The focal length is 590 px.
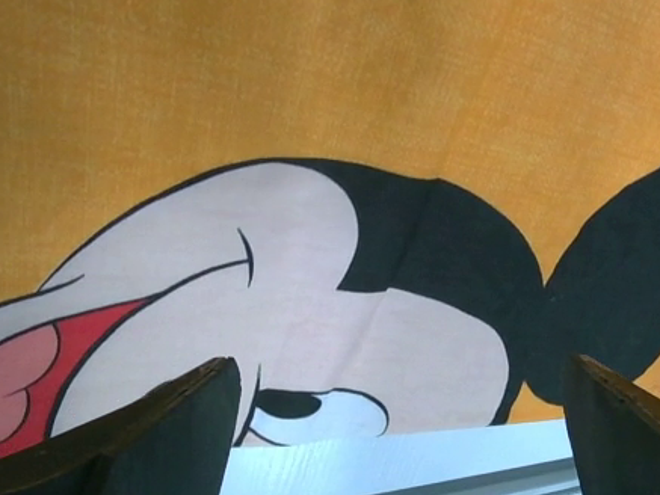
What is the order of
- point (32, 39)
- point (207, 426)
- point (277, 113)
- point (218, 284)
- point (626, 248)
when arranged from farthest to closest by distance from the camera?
point (626, 248), point (218, 284), point (277, 113), point (32, 39), point (207, 426)

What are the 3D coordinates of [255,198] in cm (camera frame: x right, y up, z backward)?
(-2.4, 1.6, -20.1)

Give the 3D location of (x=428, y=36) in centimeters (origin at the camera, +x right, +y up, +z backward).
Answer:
(3.1, 6.5, -18.5)

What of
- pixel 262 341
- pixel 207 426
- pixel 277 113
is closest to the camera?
pixel 207 426

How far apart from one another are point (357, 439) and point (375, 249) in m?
0.121

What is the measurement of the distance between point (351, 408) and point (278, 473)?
5.3 centimetres

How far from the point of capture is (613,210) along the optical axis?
25.7 centimetres

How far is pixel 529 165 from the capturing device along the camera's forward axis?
8.92 inches

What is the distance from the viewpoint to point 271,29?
172 millimetres

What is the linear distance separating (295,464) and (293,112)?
18.4 cm

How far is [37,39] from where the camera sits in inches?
6.20

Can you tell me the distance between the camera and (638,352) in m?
0.336

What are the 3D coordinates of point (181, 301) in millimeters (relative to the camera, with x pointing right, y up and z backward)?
(-52, -19, -215)

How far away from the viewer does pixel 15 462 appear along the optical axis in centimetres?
8.6

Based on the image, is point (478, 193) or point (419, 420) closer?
point (478, 193)

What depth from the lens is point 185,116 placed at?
0.179 m

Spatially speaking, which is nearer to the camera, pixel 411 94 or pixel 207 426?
pixel 207 426

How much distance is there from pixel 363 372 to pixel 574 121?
0.456 feet

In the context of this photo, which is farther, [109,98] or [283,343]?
[283,343]

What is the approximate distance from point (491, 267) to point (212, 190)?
0.125 meters

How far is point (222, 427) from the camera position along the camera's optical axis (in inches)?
5.41

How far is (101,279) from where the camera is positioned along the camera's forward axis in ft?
0.661

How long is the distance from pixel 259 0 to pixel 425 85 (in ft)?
0.191
